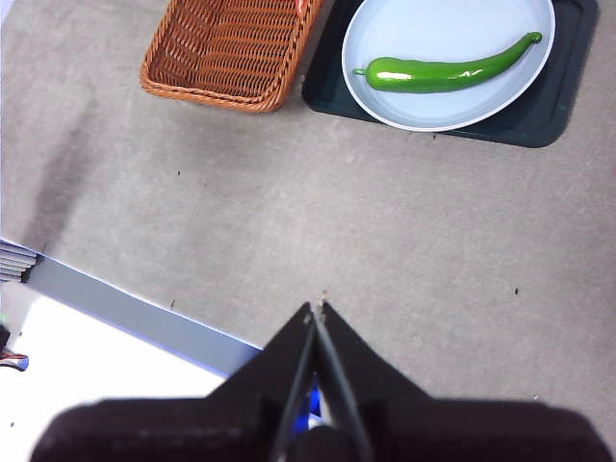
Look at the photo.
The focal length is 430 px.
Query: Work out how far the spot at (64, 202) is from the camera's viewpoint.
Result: 0.581m.
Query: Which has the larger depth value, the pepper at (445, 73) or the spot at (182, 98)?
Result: The spot at (182, 98).
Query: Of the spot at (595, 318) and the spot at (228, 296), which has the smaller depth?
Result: The spot at (595, 318).
